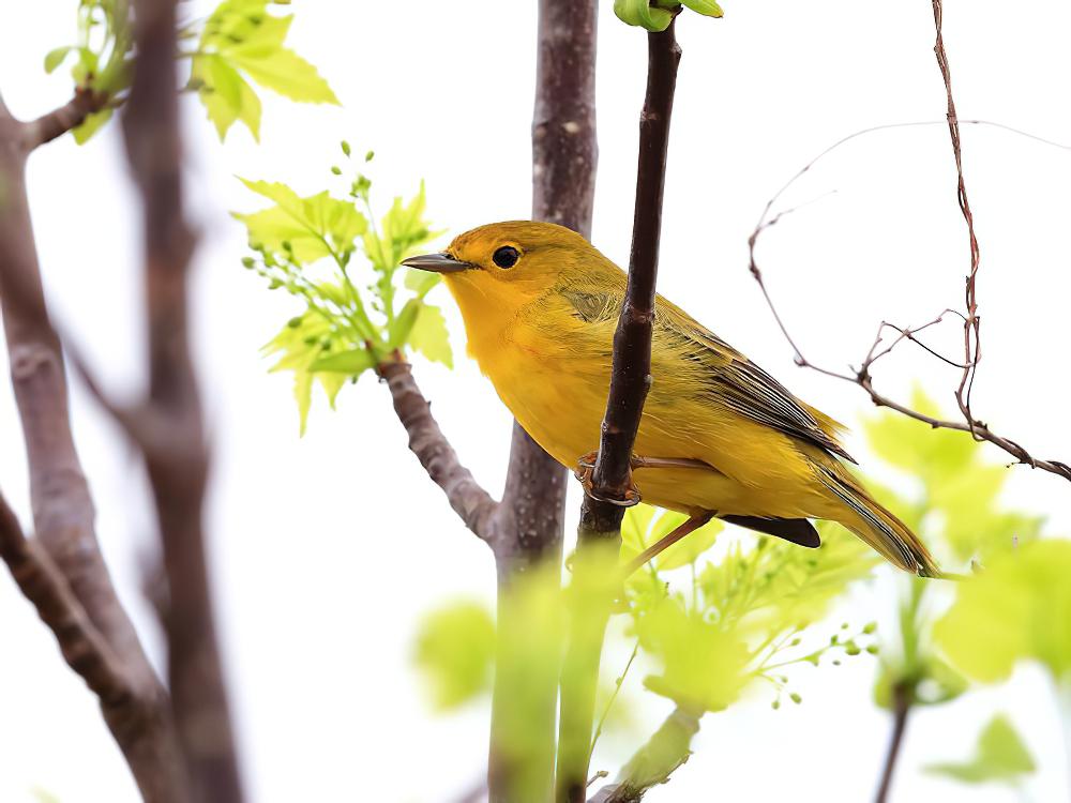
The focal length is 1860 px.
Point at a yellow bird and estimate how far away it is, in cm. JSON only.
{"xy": [685, 409], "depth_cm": 35.9}
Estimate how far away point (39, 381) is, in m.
0.26
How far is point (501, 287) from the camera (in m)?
0.38
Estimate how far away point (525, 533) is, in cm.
34.7
